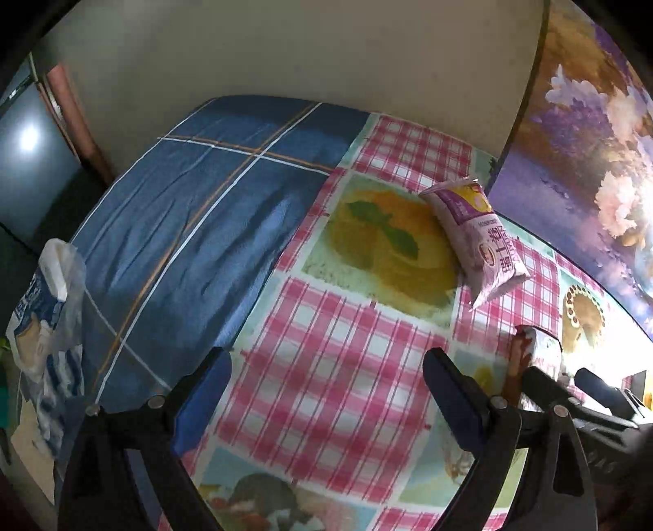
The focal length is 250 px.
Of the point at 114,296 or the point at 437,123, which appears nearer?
the point at 114,296

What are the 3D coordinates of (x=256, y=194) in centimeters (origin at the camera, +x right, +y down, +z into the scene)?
(-6.3, -7.8, 21.2)

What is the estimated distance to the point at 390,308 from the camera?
167 millimetres

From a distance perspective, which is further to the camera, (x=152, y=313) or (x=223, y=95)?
(x=223, y=95)

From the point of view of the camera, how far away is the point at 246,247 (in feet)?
0.618

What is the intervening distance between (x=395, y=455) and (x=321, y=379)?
7.1 centimetres

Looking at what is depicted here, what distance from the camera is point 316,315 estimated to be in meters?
0.166

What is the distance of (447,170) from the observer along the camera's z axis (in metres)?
0.233

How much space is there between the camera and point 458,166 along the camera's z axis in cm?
23.6

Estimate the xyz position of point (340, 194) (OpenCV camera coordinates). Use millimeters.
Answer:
(13, -75, 211)

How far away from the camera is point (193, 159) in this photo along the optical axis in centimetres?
24.3

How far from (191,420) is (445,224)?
7.78 inches

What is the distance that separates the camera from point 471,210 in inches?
6.23

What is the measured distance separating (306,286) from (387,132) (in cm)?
21.6

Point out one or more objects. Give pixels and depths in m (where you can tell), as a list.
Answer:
- blue striped cloth (195, 213): 0.206 m
- flowered purple wall panel (591, 171)
- pink-and-purple sealed roll-cake packet (479, 228): 0.153 m

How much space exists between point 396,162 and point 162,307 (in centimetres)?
25.6

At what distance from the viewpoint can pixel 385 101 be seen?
0.262 m

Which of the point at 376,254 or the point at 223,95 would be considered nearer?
the point at 376,254
